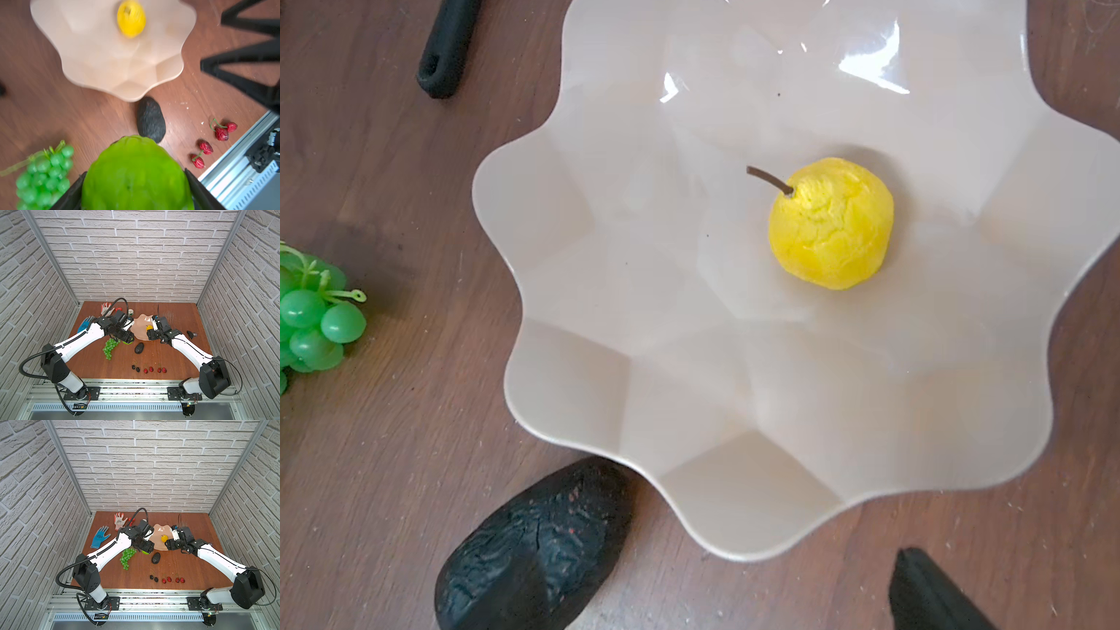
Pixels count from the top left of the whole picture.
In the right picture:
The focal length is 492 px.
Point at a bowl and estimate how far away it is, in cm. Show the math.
Position in the image: (804, 438)
Endpoints: (533, 130), (1053, 325)
Span in pixels = √((1053 - 533)² + (325 - 130)²) = 555 px
Physical span ≈ 23.4 cm
Distance = focal length · physical span / span in pixels = 492 · 23.4 / 555 = 20.7 cm
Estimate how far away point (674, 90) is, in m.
0.254
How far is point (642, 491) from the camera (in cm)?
24.2
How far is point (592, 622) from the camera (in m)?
0.233
